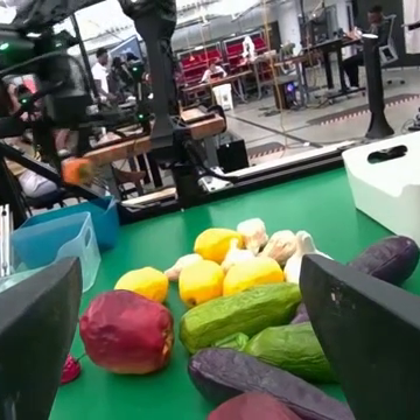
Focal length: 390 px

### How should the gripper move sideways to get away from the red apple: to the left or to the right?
Right.

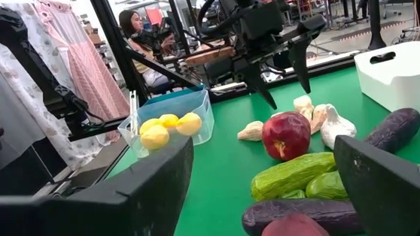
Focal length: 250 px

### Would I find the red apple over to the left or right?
Right.

